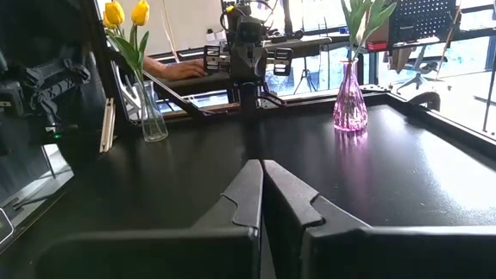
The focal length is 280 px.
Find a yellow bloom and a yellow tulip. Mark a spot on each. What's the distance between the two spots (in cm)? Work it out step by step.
Yellow bloom: pixel (141, 12), depth: about 54.1 cm
Yellow tulip: pixel (109, 25), depth: about 58.5 cm
Difference in the image plane: about 8.2 cm
Depth difference = 58.5 - 54.1 = 4.4 cm
Distance = sqrt(difference in the image plane^2 + depth difference^2) = sqrt(8.2^2 + 4.4^2) = 9.3 cm
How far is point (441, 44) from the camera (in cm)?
227.7
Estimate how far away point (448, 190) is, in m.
0.368
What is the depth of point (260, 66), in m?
0.569
